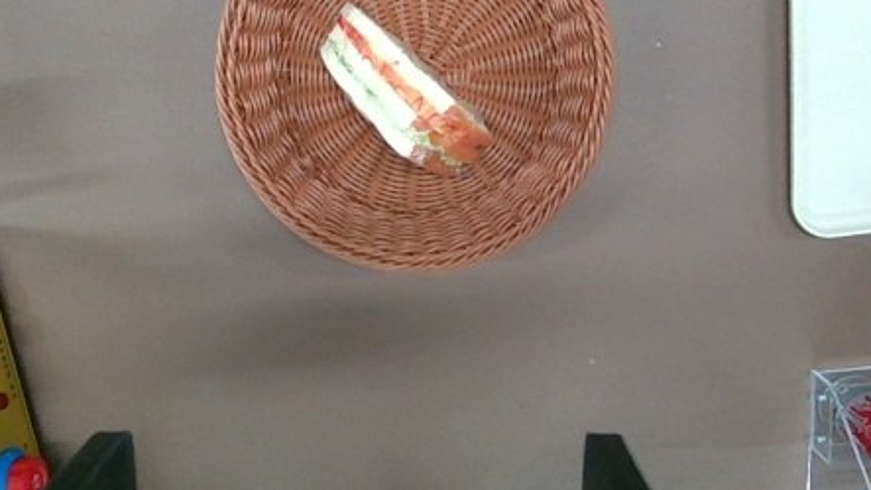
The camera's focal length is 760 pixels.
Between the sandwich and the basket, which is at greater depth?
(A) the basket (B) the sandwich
(A) the basket
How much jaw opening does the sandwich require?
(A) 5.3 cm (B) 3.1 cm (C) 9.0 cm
(A) 5.3 cm
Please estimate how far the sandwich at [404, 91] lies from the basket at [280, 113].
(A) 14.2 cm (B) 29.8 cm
(A) 14.2 cm
